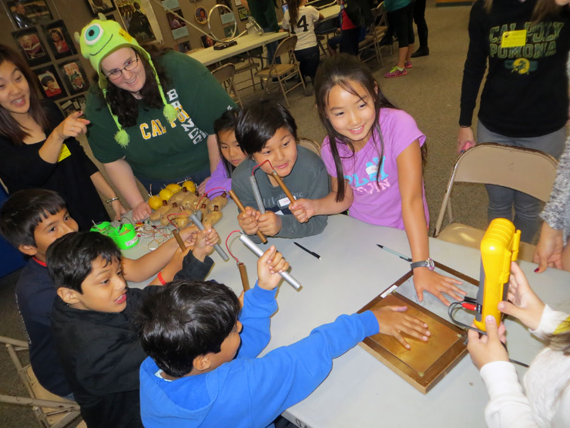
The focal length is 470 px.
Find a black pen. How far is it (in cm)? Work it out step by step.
Pixel: (395, 253)
Endpoints: (376, 244), (411, 261)
Span in pixels = √((411 - 376)² + (261 - 244)²) = 39 px
Actual span ≈ 10.8 cm
Depth = focal length · actual span / span in pixels = 470 · 10.8 / 39 = 130.2 cm
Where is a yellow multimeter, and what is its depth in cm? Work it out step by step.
Pixel: (496, 269)
Endpoints: (483, 330), (505, 219)
Span in pixels = √((505 - 483)² + (330 - 219)²) = 113 px
Actual span ≈ 20.7 cm
Depth = focal length · actual span / span in pixels = 470 · 20.7 / 113 = 86.1 cm
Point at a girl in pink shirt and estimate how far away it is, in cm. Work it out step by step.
Pixel: (373, 164)
Endpoints: (328, 59), (446, 303)
Span in pixels = √((446 - 328)² + (303 - 59)²) = 271 px
Actual span ≈ 78.7 cm
Depth = focal length · actual span / span in pixels = 470 · 78.7 / 271 = 136.5 cm
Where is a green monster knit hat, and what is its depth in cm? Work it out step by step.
Pixel: (107, 44)
Endpoints: (93, 19), (169, 121)
Span in pixels = √((169 - 93)² + (121 - 19)²) = 127 px
Actual span ≈ 42.4 cm
Depth = focal length · actual span / span in pixels = 470 · 42.4 / 127 = 156.9 cm
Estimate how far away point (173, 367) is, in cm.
101.0
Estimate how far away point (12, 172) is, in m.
1.75
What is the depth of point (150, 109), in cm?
176.9
